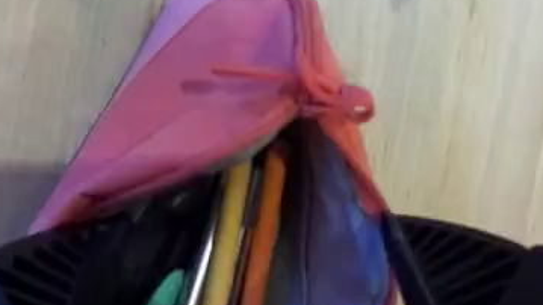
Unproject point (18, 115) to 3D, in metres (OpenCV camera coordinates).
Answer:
(-0.109, -0.016, 0.236)

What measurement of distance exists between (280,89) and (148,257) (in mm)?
94

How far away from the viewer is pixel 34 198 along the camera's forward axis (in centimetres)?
23.9

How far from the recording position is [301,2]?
23.6 cm

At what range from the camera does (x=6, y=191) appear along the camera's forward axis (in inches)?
9.21

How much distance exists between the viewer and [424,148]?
0.335 m

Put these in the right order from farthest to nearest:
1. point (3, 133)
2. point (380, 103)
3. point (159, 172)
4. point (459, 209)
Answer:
point (459, 209)
point (380, 103)
point (3, 133)
point (159, 172)

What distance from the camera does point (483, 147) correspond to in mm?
355

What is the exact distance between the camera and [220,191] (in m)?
0.239

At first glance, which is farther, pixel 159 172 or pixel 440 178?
pixel 440 178

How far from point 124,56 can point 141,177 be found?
0.246ft

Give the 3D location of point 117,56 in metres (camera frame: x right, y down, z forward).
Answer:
(-0.071, -0.044, 0.254)

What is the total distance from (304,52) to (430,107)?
5.61 inches

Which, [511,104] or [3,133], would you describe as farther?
[511,104]

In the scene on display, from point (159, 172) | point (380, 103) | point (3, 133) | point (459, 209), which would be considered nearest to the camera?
point (159, 172)

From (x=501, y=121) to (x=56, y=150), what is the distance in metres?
0.271

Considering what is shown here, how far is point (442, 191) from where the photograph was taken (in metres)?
0.342

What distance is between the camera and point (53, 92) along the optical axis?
0.242 metres

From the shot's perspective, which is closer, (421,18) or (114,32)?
(114,32)

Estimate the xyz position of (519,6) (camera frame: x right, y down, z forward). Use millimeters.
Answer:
(158, -93, 366)

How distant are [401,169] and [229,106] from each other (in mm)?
150

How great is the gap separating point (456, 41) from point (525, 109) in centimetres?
7.3

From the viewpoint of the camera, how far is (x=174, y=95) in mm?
217
